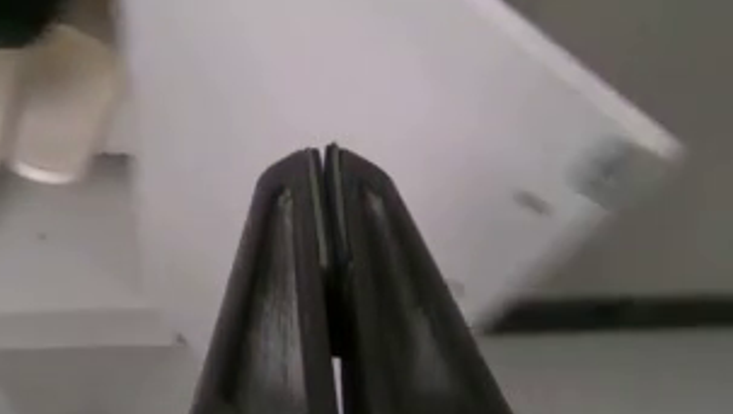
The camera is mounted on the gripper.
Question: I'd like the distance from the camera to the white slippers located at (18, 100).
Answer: 72.3 centimeters.

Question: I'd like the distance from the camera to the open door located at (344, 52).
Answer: 35.5 centimeters.

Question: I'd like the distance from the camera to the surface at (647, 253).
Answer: 93.0 centimeters.

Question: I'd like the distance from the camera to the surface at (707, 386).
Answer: 120.2 centimeters.

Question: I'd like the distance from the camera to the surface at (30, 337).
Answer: 99.3 centimeters.

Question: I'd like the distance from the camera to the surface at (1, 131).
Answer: 70.3 centimeters.

